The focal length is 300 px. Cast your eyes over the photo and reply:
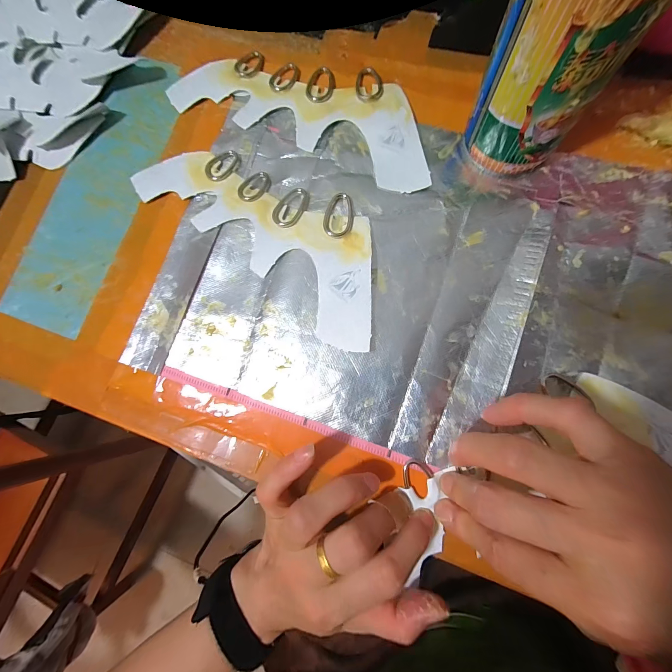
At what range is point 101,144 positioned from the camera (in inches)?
9.96

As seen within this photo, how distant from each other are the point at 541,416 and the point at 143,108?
14.20 inches

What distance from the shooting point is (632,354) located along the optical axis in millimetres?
195

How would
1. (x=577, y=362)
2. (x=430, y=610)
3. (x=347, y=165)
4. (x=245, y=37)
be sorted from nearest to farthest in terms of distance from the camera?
1. (x=430, y=610)
2. (x=577, y=362)
3. (x=347, y=165)
4. (x=245, y=37)

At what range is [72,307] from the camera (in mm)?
229

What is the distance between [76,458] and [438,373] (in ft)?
2.117

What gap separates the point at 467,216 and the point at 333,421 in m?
0.171

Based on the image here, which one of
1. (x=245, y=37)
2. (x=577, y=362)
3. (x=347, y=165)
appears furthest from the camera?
(x=245, y=37)

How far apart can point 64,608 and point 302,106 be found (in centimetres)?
100.8

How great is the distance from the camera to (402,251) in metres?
0.215

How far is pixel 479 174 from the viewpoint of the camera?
0.731 feet

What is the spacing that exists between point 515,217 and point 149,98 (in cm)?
30.9

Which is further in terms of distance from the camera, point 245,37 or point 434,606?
point 245,37

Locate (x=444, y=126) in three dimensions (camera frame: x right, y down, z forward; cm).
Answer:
(8.2, -15.9, 23.1)

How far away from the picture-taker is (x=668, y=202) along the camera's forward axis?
20.1 centimetres

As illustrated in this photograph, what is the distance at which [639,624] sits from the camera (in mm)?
104

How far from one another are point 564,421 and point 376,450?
0.104m

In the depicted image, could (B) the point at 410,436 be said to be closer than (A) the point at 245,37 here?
Yes

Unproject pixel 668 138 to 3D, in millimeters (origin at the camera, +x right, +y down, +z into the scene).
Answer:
(222, -132, 203)

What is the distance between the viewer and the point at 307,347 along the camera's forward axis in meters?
0.207

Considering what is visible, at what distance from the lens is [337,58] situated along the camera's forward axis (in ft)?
0.809

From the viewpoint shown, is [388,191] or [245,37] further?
[245,37]

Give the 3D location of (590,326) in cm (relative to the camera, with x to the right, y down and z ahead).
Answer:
(16.9, -0.7, 20.1)
